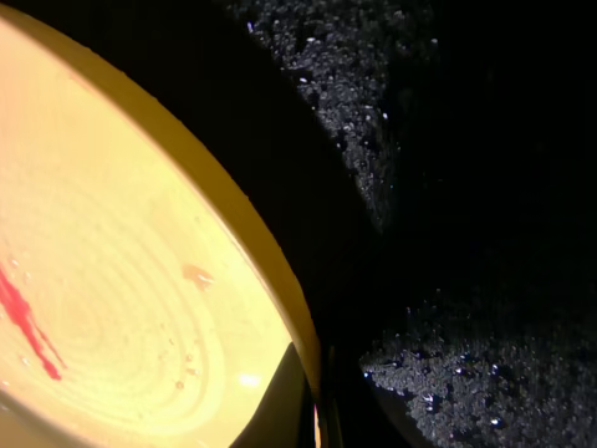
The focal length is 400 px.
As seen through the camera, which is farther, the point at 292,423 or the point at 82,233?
the point at 82,233

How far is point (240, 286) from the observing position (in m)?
0.103

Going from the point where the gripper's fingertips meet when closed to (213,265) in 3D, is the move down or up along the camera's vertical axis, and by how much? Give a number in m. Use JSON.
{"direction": "up", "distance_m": 0.024}

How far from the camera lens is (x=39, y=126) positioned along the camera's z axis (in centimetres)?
10.6

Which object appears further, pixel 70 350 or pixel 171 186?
pixel 70 350

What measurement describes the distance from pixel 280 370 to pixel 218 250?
3.6cm

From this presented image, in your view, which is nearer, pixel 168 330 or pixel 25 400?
pixel 168 330

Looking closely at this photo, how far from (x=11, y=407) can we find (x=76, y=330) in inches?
2.68

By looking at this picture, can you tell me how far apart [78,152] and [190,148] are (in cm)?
4.0

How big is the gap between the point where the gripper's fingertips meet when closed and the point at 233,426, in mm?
52

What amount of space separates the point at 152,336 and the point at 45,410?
9.0 centimetres

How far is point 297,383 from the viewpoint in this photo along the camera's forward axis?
0.232 feet

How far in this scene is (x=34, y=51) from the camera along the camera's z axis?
0.092 meters

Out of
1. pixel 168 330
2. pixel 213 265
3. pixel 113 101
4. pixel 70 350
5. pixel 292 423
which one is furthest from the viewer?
pixel 70 350

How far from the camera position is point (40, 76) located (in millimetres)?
97

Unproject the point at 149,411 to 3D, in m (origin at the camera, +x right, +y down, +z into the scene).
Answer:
(-0.055, 0.070, 0.151)

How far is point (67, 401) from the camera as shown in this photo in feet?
0.559

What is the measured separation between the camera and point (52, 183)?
0.115 m

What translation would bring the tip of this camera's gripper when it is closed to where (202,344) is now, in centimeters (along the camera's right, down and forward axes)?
(-3.1, 0.2, 2.7)

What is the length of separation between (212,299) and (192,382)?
4.0 centimetres

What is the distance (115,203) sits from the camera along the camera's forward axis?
0.109 meters

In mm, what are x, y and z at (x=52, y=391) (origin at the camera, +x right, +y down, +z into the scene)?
(-104, 71, 172)

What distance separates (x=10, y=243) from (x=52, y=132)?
0.179 feet

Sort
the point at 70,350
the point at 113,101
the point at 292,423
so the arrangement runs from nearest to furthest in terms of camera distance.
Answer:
the point at 292,423 < the point at 113,101 < the point at 70,350

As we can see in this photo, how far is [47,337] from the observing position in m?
0.154

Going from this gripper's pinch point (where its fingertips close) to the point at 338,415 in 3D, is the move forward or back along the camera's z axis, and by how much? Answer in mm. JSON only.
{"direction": "back", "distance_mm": 31}

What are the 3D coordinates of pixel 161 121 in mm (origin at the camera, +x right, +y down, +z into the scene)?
(-29, -21, 85)
